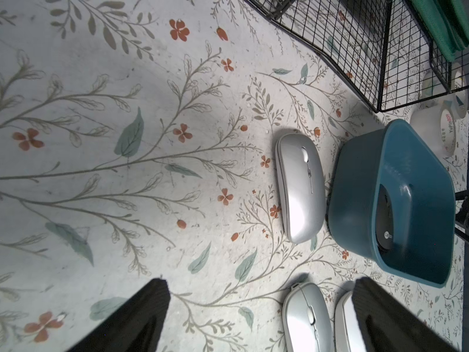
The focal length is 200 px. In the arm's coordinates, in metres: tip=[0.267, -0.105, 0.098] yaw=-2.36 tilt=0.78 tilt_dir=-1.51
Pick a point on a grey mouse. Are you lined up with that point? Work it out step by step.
Grey mouse: at (298, 163)
Going straight down, the gripper lands at: (202, 247)
Offset right in the picture ≈ 0.087 m
Offset up in the picture ≈ 0.071 m
Picture right, in the arm's axes = (cos(yaw), sin(yaw)) = (cos(-2.36), sin(-2.36)) = (-0.710, -0.704)
Picture up, in the arm's axes = (-sin(yaw), cos(yaw)) = (0.704, -0.710)
Move = offset right × picture right + offset up × picture up = 0.087 × (-0.710, -0.704) + 0.071 × (0.704, -0.710) = (-0.012, -0.112) m
Target = tip + move = (0.267, -0.105) + (-0.012, -0.112) = (0.255, -0.217) m
Distance to move = √((-0.012)² + (-0.112)²) = 0.113 m
Lined up (within 0.02 m)? 0.113 ≥ 0.02, so no
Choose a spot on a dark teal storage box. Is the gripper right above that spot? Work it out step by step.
Dark teal storage box: at (365, 162)
Going straight down, the gripper lands at: (202, 247)
Offset right in the picture ≈ 0.164 m
Offset up in the picture ≈ 0.075 m
Picture right, in the arm's axes = (cos(yaw), sin(yaw)) = (cos(-2.36), sin(-2.36)) = (-0.710, -0.704)
Picture up, in the arm's axes = (-sin(yaw), cos(yaw)) = (0.704, -0.710)
Move = offset right × picture right + offset up × picture up = 0.164 × (-0.710, -0.704) + 0.075 × (0.704, -0.710) = (-0.064, -0.169) m
Target = tip + move = (0.267, -0.105) + (-0.064, -0.169) = (0.203, -0.274) m
Distance to move = √((-0.064)² + (-0.169)²) = 0.181 m
Lined up (within 0.02 m)? 0.181 ≥ 0.02, so no
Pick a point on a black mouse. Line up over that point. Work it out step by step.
Black mouse: at (384, 213)
Going straight down, the gripper lands at: (202, 247)
Offset right in the picture ≈ 0.241 m
Offset up in the picture ≈ 0.017 m
Picture right, in the arm's axes = (cos(yaw), sin(yaw)) = (cos(-2.36), sin(-2.36)) = (-0.710, -0.704)
Picture up, in the arm's axes = (-sin(yaw), cos(yaw)) = (0.704, -0.710)
Move = offset right × picture right + offset up × picture up = 0.241 × (-0.710, -0.704) + 0.017 × (0.704, -0.710) = (-0.159, -0.182) m
Target = tip + move = (0.267, -0.105) + (-0.159, -0.182) = (0.108, -0.287) m
Distance to move = √((-0.159)² + (-0.182)²) = 0.242 m
Lined up before moving (within 0.02 m)? 0.242 ≥ 0.02, so no
